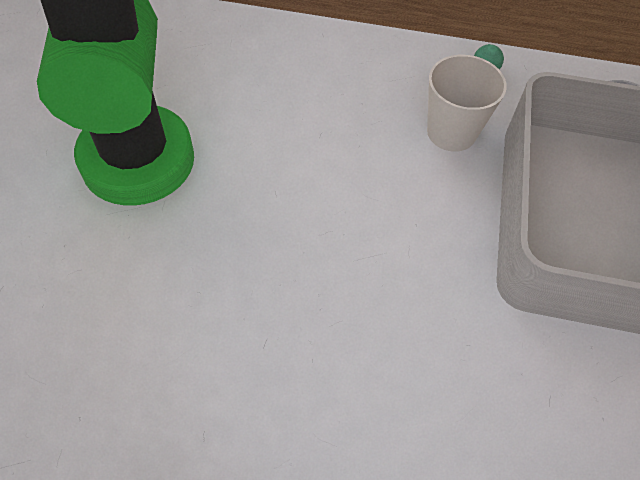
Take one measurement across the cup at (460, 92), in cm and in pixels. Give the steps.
Real size ≈ 11.0 cm
Endpoints: (430, 139), (482, 59)
Size in the image = √((482 − 430)² + (139 − 59)²) = 95 px
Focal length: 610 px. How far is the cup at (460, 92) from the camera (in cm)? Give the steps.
Depth = focal length × real size ÷ size in the image = 610 × 11.0 ÷ 95 = 70.6 cm
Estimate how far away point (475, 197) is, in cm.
71.7
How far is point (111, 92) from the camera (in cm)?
56.1
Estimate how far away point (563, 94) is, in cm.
72.6
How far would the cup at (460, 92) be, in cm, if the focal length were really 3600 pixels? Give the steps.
Depth = focal length × real size ÷ size in the image = 3600 × 11.0 ÷ 95 = 416.8 cm
